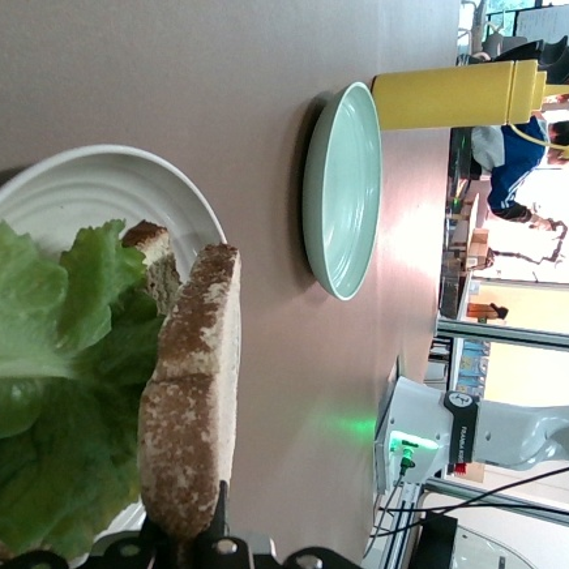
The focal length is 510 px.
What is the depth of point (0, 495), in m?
0.17
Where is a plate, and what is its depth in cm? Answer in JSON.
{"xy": [342, 176], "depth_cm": 51.3}
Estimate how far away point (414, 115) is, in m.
0.58
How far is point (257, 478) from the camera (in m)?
0.42
